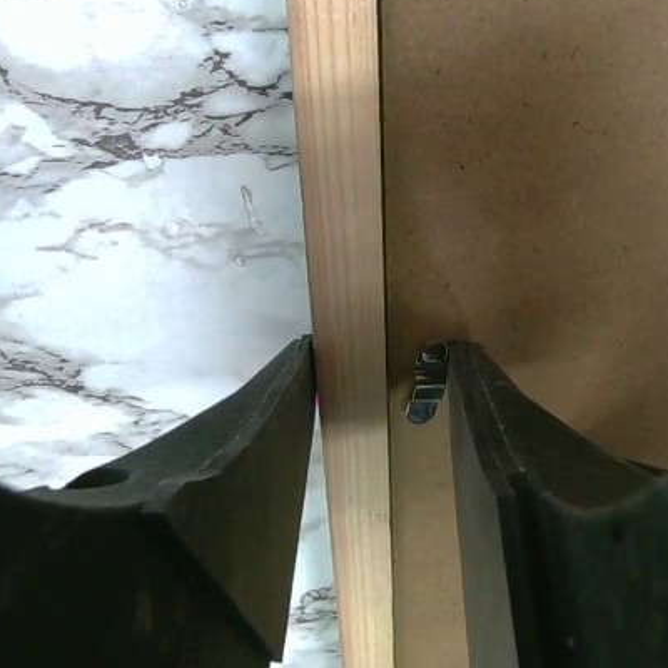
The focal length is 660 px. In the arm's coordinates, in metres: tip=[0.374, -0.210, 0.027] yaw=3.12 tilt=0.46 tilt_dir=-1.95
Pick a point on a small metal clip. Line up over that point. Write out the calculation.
Small metal clip: pixel (433, 361)
Spot straight below the gripper: (388, 359)
Error right in the image ≈ 0.010 m
Error up in the image ≈ -0.001 m
Image right, in the arm's axes = (cos(yaw), sin(yaw)) = (cos(3.12), sin(3.12)) = (-1.000, 0.022)
Image up, in the arm's axes = (-sin(yaw), cos(yaw)) = (-0.022, -1.000)
Move = error right · image right + error up · image up = 0.010 · (-1.000, 0.022) + (-0.001) · (-0.022, -1.000) = (-0.010, 0.001) m
Target = tip + move = (0.374, -0.210) + (-0.010, 0.001) = (0.364, -0.209) m
Length of the move = √((-0.010)² + 0.001²) = 0.010 m
Lined up already (within 0.02 m)? 0.010 < 0.02, so yes
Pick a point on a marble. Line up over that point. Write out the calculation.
Marble: pixel (91, 242)
Spot straight below the gripper: (388, 359)
Error right in the image ≈ -0.062 m
Error up in the image ≈ 0.029 m
Image right, in the arm's axes = (cos(yaw), sin(yaw)) = (cos(3.12), sin(3.12)) = (-1.000, 0.022)
Image up, in the arm's axes = (-sin(yaw), cos(yaw)) = (-0.022, -1.000)
Move = error right · image right + error up · image up = -0.062 · (-1.000, 0.022) + 0.029 · (-0.022, -1.000) = (0.061, -0.030) m
Target = tip + move = (0.374, -0.210) + (0.061, -0.030) = (0.435, -0.240) m
Length of the move = √(0.061² + (-0.030)²) = 0.068 m
Lined up already (within 0.02 m)? 0.068 ≥ 0.02, so no
